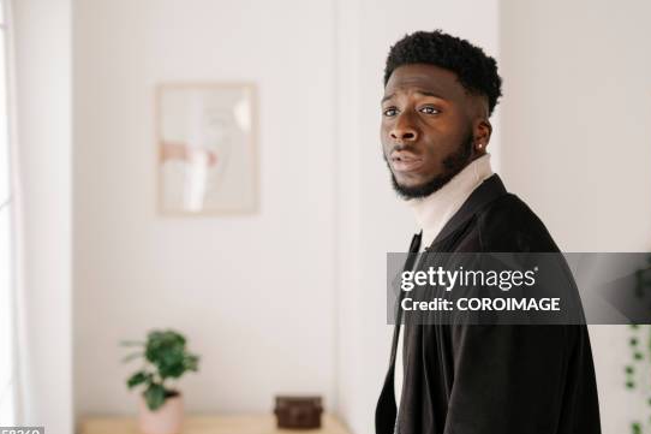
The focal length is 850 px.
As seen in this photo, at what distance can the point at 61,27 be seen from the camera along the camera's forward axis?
9.16 ft

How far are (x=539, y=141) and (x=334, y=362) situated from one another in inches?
44.8

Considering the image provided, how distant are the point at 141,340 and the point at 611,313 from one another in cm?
175

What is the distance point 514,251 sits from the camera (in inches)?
54.3

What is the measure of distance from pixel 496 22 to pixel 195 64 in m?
1.14

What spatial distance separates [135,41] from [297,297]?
1.15 m

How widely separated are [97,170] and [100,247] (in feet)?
0.95

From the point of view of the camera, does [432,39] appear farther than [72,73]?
No

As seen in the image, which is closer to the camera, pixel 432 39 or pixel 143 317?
pixel 432 39

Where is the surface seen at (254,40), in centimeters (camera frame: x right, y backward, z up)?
(-27, -325, 68)

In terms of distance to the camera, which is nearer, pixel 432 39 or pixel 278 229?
pixel 432 39

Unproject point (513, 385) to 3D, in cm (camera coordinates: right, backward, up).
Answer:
(28, -129, -25)

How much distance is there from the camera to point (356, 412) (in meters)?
2.93

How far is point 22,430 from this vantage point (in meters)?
2.69

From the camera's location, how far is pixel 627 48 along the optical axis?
10.3 feet

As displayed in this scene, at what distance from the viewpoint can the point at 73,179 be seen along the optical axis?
317 cm

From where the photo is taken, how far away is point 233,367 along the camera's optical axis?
3.27m

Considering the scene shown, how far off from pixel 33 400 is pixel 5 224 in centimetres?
64

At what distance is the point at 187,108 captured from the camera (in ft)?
10.6

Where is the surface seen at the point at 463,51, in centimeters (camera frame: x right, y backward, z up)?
(25, -156, 30)

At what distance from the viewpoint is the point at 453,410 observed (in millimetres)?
1331
